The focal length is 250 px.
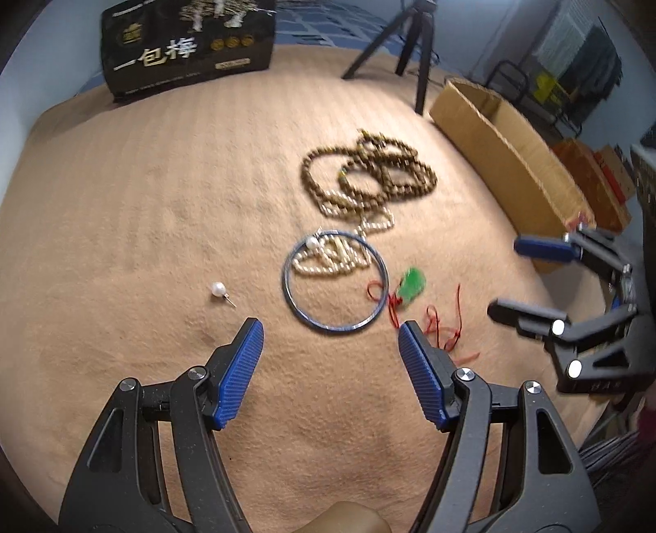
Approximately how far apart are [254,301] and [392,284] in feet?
0.302

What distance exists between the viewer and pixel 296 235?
0.568 feet

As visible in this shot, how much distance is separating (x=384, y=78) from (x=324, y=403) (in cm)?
42.7

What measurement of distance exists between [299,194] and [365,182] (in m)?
0.058

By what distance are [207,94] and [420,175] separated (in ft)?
0.853

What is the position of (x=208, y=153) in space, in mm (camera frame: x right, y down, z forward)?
(-106, -93, 190)

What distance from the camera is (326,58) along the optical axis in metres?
0.316

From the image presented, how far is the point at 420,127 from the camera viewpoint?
0.888ft

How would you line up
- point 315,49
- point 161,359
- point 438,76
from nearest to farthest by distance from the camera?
point 161,359 < point 315,49 < point 438,76

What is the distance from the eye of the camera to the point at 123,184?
16.1 cm

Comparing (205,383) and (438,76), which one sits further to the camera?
(438,76)

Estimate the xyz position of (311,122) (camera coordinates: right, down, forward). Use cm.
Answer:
(-1.8, -13.8, 23.0)

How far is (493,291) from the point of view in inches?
7.35

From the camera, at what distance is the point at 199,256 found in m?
0.153

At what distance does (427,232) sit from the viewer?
197 mm

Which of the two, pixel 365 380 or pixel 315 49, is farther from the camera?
pixel 315 49

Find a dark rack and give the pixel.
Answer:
(582, 78)

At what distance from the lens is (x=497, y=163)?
0.215 m
